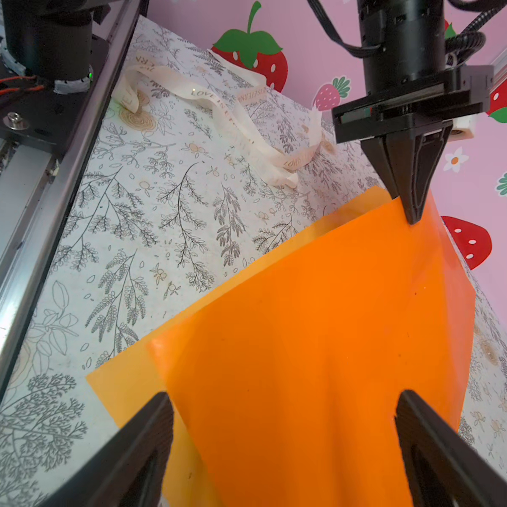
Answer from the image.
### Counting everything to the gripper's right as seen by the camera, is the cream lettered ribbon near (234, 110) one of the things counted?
No

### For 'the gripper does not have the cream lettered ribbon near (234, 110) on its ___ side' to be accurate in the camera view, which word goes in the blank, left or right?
Right

